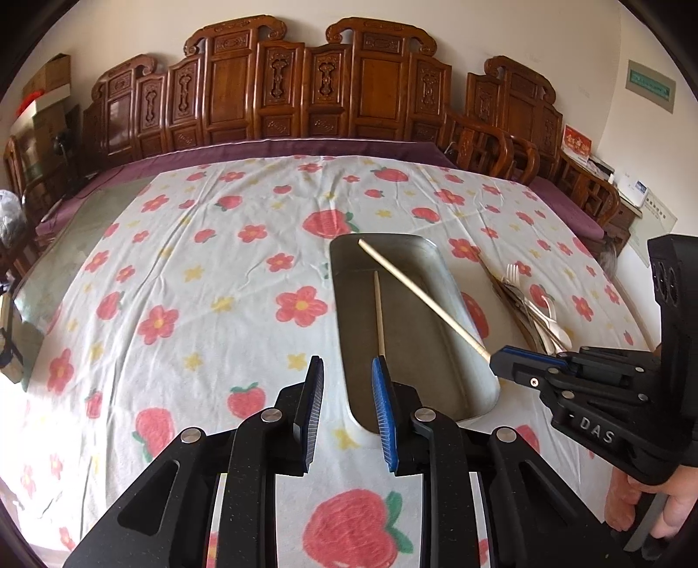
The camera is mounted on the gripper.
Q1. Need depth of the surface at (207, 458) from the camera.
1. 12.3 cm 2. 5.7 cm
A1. 2

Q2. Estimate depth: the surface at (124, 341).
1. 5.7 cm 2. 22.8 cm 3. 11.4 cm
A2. 2

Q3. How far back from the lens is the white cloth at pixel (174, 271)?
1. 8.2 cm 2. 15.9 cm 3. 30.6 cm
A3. 3

